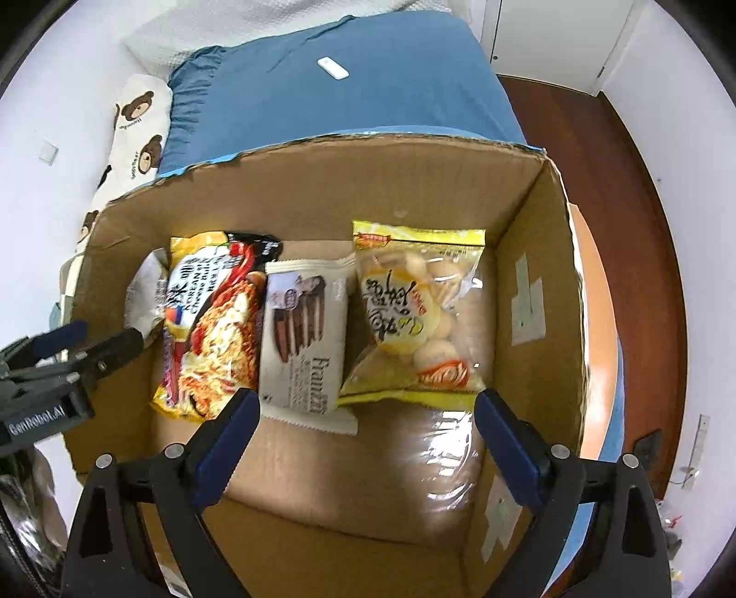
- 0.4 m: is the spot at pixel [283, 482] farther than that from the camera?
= no
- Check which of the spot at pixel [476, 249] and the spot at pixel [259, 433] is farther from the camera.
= spot at pixel [259, 433]
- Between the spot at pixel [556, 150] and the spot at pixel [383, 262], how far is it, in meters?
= 1.468
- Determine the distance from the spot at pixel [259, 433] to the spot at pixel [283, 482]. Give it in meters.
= 0.046
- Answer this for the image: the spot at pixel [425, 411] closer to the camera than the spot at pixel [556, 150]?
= yes
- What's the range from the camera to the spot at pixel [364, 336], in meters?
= 0.182
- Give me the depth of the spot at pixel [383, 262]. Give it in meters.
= 0.172
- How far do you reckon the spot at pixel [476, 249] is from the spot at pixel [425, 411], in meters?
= 0.115
